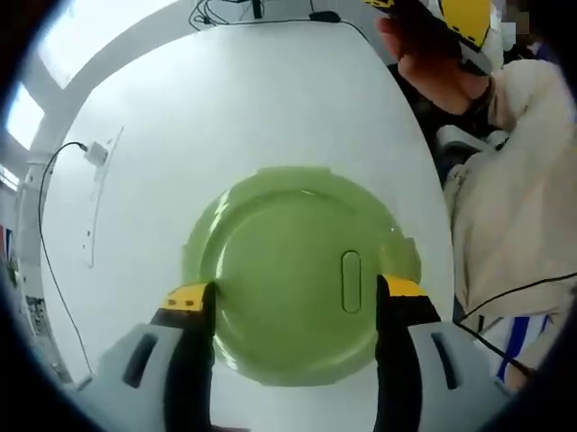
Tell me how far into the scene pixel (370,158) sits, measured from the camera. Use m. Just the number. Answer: 0.222
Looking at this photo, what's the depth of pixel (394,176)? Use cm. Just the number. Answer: 21.5
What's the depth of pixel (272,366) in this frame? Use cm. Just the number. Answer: 9.4
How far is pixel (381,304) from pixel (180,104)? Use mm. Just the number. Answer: 382
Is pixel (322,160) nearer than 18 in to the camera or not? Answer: Yes.
